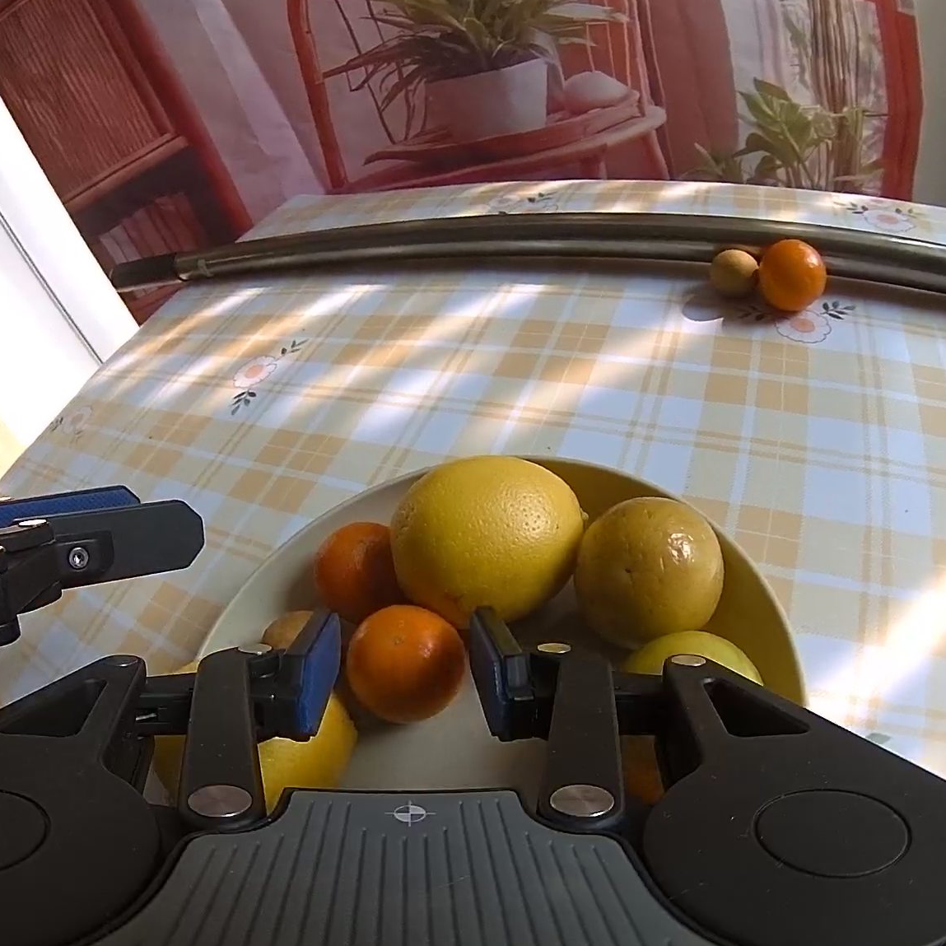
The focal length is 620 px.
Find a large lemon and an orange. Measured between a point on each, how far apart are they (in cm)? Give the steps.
Large lemon: at (487, 531), depth ≈ 17.1 cm
Orange: at (405, 664), depth ≈ 13.9 cm
Gap in the image plane ≈ 3.7 cm
Depth gap = 17.1 - 13.9 = 3.2 cm
Total distance = √(gap in the image plane² + depth gap²) = √(3.7² + 3.2²) = 4.9 cm
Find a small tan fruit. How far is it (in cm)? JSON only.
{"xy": [734, 271], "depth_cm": 26.6}
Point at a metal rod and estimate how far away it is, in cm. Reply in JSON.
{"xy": [584, 241], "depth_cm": 33.1}
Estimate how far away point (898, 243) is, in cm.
22.7
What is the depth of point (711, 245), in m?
0.288
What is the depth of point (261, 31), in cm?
50.7
